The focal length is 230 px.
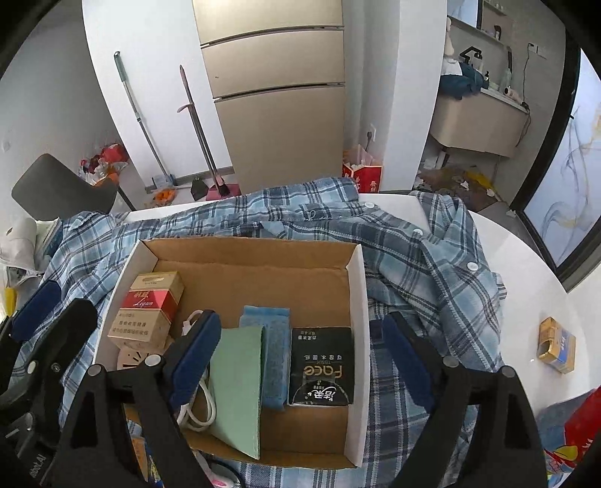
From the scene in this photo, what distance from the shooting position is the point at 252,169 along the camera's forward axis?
3.409 feet

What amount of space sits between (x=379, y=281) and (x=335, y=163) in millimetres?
945

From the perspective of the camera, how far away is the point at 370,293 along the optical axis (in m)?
0.213

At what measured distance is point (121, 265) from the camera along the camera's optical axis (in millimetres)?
238

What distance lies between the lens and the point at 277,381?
5.94 inches

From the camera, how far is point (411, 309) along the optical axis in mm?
192

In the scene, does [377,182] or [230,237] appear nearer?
[230,237]

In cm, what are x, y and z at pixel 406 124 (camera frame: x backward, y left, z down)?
(-94.0, -53.4, -63.1)

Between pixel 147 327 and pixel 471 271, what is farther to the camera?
pixel 471 271

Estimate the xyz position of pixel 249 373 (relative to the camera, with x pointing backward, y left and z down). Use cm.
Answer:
(-13.4, 3.3, 8.1)

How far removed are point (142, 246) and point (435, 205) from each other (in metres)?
0.378

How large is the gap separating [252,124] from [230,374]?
36.99 inches

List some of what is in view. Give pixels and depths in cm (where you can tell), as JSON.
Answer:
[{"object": "blue plaid shirt", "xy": [432, 258], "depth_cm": 18.5}, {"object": "blue sponge cloth", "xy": [272, 357], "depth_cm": 16.2}, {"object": "grey chair", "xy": [64, 191]}, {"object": "red-and-tan carton", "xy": [147, 312], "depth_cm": 16.9}, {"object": "small yellow-and-blue box", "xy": [558, 345]}, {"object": "black tissue pack", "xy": [323, 366], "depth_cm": 15.8}]

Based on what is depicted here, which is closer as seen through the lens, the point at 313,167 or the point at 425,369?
the point at 425,369

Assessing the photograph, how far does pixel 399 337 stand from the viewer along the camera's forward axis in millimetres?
88

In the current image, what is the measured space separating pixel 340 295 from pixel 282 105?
0.851m

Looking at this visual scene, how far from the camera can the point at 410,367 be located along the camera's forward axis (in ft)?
0.242

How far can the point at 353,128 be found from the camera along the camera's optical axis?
1398 millimetres
